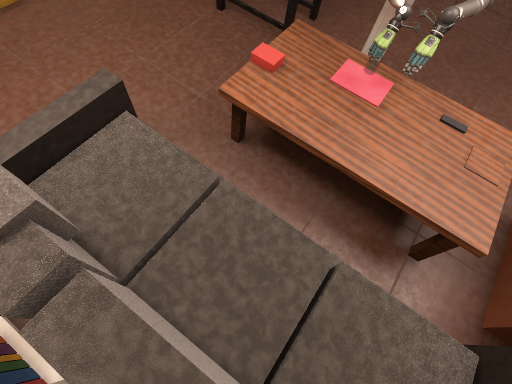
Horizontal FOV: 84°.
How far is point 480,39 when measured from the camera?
2.825m

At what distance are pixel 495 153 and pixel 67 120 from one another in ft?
7.234

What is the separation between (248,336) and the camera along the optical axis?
111.8cm

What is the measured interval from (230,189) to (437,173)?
106.0cm

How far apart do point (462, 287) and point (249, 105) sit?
163.8cm

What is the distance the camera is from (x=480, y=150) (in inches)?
60.48

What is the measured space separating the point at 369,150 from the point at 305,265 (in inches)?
27.19

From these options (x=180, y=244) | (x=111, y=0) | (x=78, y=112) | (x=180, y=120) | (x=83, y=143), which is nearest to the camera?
(x=180, y=244)

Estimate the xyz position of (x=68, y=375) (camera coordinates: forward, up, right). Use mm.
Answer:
(678, -440, -449)

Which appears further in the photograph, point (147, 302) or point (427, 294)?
point (427, 294)

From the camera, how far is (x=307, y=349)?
3.666 feet

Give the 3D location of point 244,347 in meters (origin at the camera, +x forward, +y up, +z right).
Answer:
(1.100, -0.604, -0.045)

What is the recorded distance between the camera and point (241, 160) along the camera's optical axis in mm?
1926

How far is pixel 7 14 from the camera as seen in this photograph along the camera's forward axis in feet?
7.673

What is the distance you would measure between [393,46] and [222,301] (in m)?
2.733

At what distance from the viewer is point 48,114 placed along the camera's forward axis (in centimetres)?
131.2

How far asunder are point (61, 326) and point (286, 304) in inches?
30.99

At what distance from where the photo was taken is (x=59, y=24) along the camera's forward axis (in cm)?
234.5

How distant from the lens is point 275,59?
1626 millimetres

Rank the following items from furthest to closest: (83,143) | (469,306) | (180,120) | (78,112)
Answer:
1. (180,120)
2. (469,306)
3. (83,143)
4. (78,112)

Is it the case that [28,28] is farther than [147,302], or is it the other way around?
[28,28]

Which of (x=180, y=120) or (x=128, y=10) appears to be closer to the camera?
(x=180, y=120)

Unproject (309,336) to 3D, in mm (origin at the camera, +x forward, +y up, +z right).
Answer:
(1139, -582, 215)
